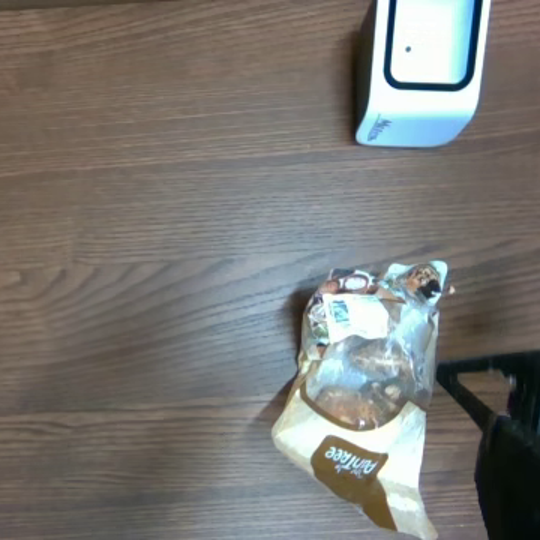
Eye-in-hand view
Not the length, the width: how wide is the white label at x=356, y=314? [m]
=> Maybe 0.028 metres.
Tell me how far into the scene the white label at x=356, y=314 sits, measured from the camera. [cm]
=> Close to 33.9 centimetres.
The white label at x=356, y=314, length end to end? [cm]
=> My estimate is 4.2 centimetres.
